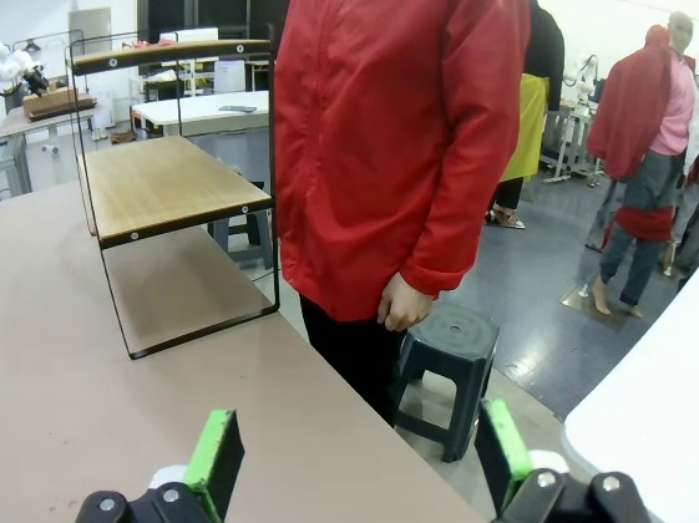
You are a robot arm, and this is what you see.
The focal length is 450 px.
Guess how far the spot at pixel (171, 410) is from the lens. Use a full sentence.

Measured from the camera, the spot at pixel (171, 410) is 1.4 feet away.

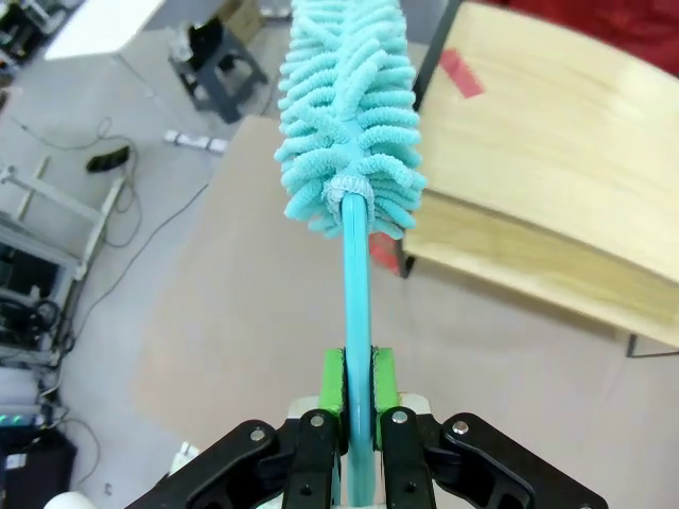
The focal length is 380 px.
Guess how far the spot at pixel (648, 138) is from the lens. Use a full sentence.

Measured from the camera, the spot at pixel (648, 138) is 0.7 feet away.

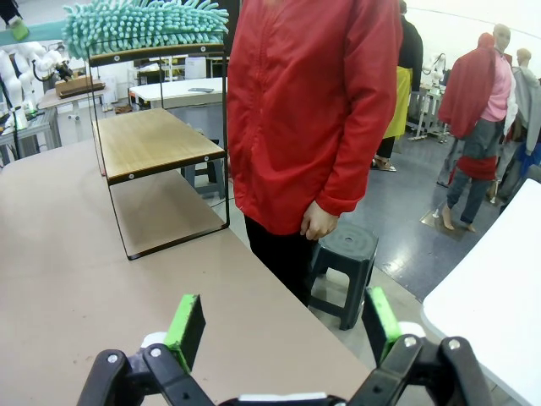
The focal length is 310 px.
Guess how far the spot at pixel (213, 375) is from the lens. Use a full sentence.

Measured from the camera, the spot at pixel (213, 375) is 1.1 feet away.

